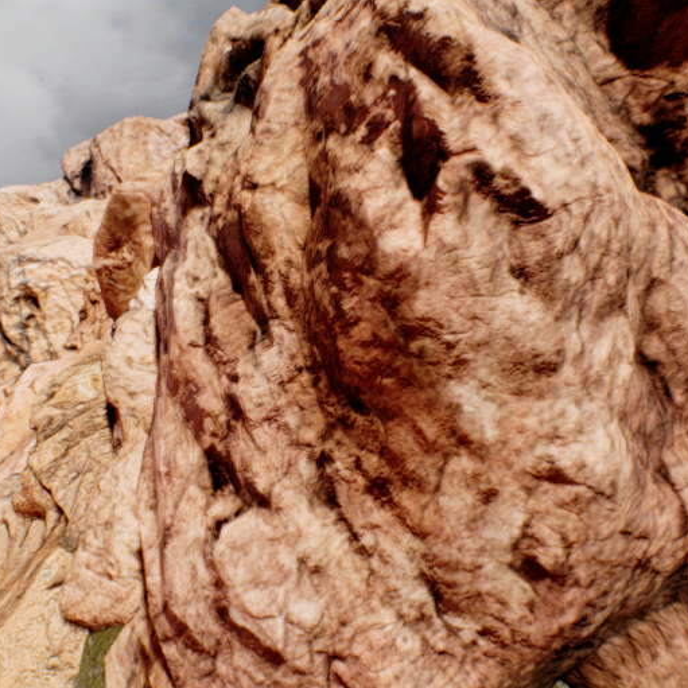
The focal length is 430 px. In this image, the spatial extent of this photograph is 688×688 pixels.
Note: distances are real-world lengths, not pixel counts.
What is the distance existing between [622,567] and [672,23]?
4.19 m

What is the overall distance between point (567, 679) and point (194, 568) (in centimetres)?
307

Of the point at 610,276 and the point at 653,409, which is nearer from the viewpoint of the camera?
the point at 610,276

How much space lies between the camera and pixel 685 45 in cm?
339

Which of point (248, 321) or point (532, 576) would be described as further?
point (248, 321)

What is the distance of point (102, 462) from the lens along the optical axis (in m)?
7.43

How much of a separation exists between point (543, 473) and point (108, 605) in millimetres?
6187

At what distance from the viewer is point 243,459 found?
382cm

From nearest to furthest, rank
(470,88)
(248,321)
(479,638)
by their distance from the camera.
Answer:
(470,88) → (479,638) → (248,321)

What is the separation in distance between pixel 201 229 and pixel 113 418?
4.58m

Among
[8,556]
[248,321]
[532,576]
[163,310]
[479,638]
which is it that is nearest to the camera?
[532,576]

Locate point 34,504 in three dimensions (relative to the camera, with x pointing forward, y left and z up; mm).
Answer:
(7975, 5679, -2913)

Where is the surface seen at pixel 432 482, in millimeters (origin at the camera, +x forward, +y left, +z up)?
(3030, -608, -945)

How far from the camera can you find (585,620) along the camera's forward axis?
3.00 metres

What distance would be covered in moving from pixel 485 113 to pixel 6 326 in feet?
156

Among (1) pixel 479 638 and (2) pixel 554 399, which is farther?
(1) pixel 479 638

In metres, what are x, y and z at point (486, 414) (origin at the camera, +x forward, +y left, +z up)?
(2.76, -0.90, -0.43)

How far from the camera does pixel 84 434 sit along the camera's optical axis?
7924 millimetres

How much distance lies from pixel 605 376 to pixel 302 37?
469cm

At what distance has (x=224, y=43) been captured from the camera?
22.7 ft

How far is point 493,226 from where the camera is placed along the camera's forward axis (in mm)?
2468

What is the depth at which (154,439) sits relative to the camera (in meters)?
5.07

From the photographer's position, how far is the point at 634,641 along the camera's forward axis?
3179 millimetres
